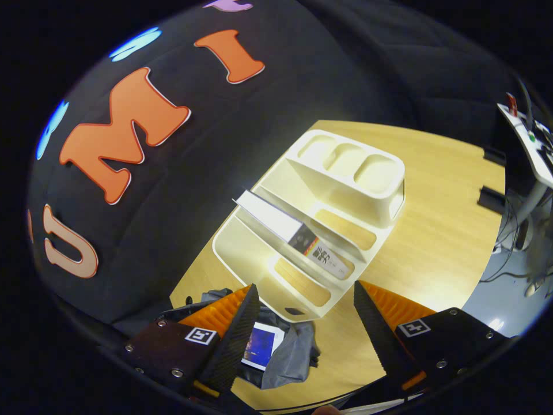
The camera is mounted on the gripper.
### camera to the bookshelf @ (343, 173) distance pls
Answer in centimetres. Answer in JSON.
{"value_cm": 30.3}

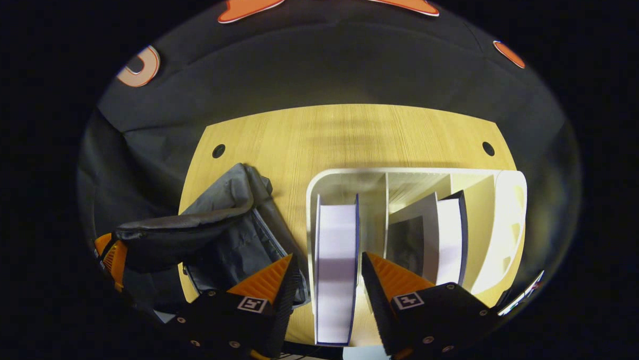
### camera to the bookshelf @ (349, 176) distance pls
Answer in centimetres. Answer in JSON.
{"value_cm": 18.5}

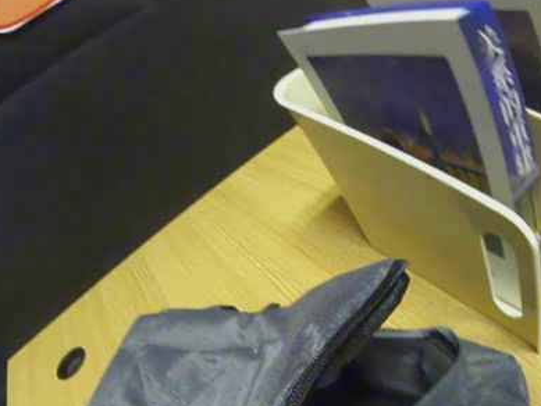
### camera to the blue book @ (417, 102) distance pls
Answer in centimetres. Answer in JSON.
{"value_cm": 26.1}

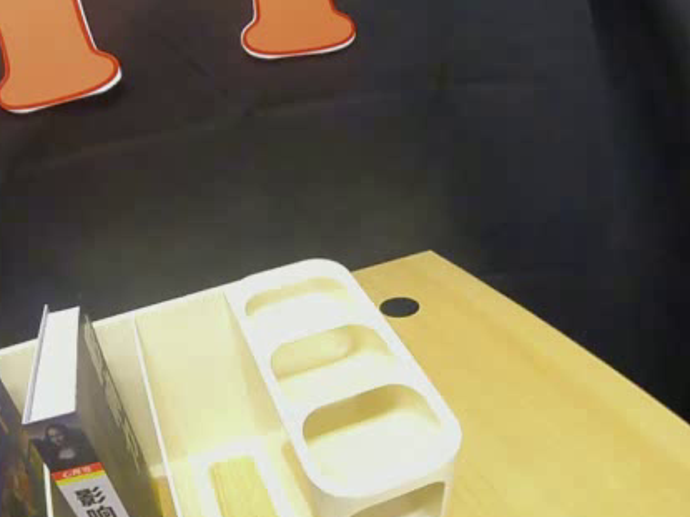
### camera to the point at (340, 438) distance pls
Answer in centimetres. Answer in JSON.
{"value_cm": 31.7}

